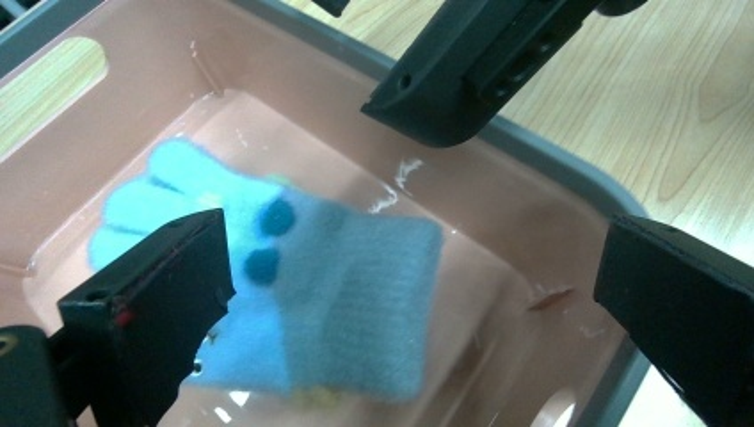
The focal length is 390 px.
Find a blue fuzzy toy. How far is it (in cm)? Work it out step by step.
Position in the image: (322, 324)
Edges: (232, 386), (296, 190)
Size in pixels = √((296 - 232)² + (386 - 190)²) = 206 px
Real size ≈ 7.1 cm
Distance from the camera = focal length × real size / size in pixels = 390 × 7.1 / 206 = 13.4 cm
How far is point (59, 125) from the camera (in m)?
0.20
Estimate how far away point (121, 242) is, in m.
0.14
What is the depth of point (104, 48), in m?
0.20
